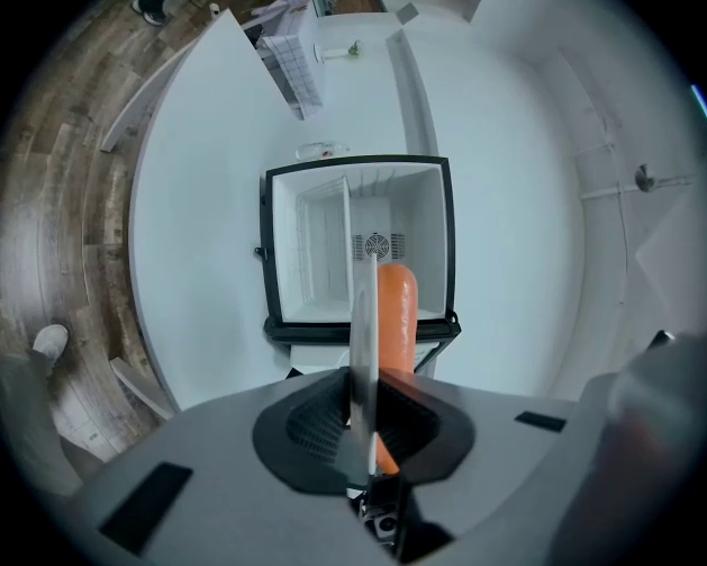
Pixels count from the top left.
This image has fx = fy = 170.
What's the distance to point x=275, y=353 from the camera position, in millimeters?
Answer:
449 mm
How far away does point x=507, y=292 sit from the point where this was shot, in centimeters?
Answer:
91.5 cm
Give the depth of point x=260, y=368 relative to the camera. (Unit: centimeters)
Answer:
37.2 cm
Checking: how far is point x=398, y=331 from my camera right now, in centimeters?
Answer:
12.0 cm
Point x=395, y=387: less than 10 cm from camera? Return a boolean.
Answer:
true
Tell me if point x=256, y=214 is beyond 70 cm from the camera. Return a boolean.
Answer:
false
